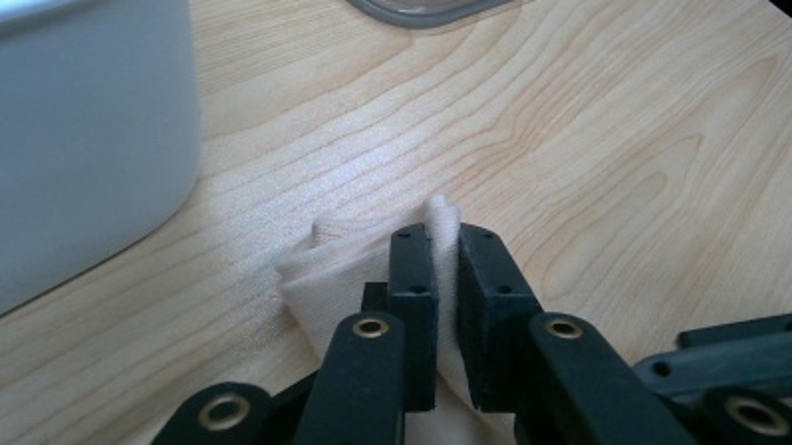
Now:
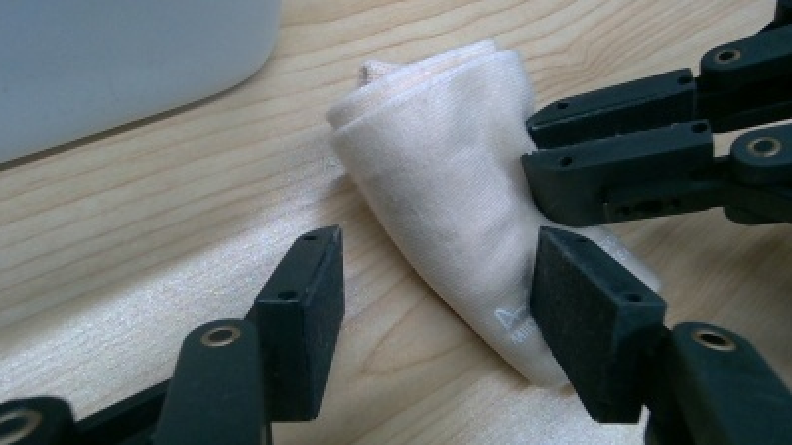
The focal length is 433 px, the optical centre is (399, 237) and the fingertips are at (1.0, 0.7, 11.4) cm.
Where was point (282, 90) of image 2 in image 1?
[215, 217]
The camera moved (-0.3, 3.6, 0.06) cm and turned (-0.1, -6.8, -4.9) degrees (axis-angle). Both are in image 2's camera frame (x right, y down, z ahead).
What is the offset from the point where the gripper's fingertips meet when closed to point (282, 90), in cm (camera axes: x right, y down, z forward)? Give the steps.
Match in image 1: (215, 217)
Lens distortion: small
Without the rotation = (215, 217) rotated by (0.1, 6.8, 4.9) degrees = (275, 204)
Shift in y = 204 - 90 = 114 px
Pixels from centre = 204 - 237 = -33 px
Depth = (focal length * move down - pixels from centre * move ahead) / shift = (433 * 3.6 - (-33) * 0.06) / 114 = (1558.8 - (-1.98)) / 114 = 1560.78 / 114 = 13.7 cm
Right of the camera = (x - centre x) * depth / focal length = (282 - 399) * 13.7 / 433 = -3.7 cm
Down from the camera = (y - centre y) * depth / focal length = (90 - 237) * 13.7 / 433 = -4.7 cm
From the fingertips = (right, down, depth) - fingertips = (-3.7, -4.7, 13.7) - (1.0, 0.7, 11.4) = (-4.7, -5.4, 2.3) cm
Between the fingers? no
